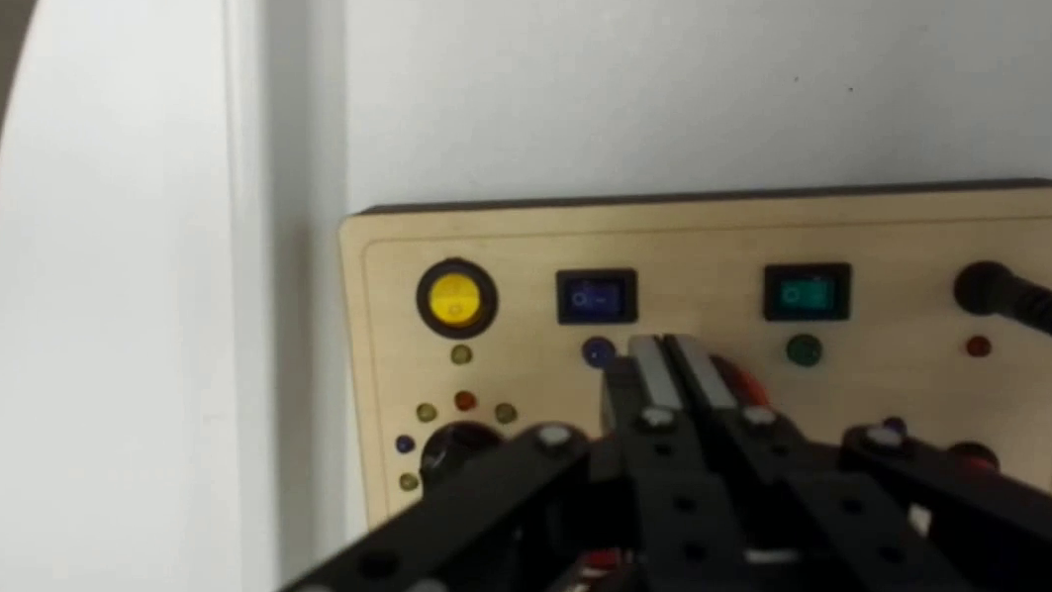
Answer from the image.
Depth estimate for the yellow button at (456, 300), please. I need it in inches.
About 7.7 in.

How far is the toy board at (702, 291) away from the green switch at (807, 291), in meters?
My estimate is 0.026 m.

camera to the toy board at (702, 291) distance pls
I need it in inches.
I'd say 7.4 in.

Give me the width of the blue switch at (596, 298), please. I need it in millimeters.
Around 14 mm across.

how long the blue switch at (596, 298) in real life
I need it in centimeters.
2.1 cm, roughly.

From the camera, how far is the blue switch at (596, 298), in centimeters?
It's about 19.0 cm away.

